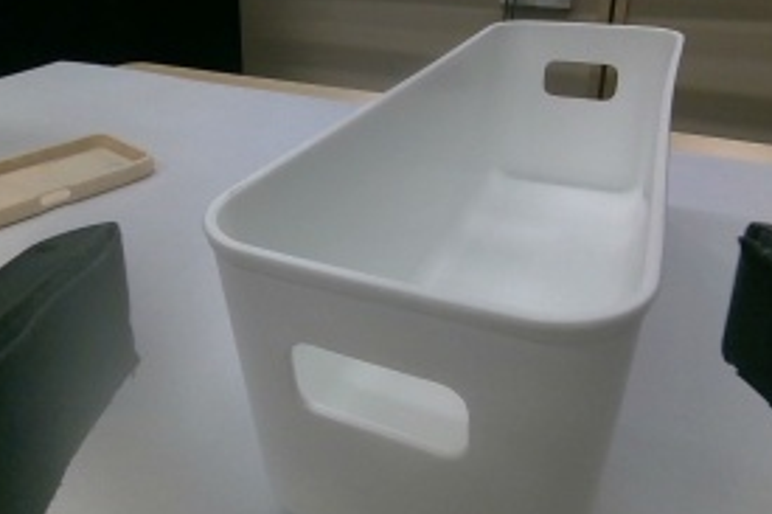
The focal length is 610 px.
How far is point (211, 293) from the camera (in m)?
0.281
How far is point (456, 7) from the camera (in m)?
1.557
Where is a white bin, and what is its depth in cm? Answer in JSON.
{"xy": [439, 245], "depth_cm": 30.0}
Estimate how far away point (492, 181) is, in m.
0.369
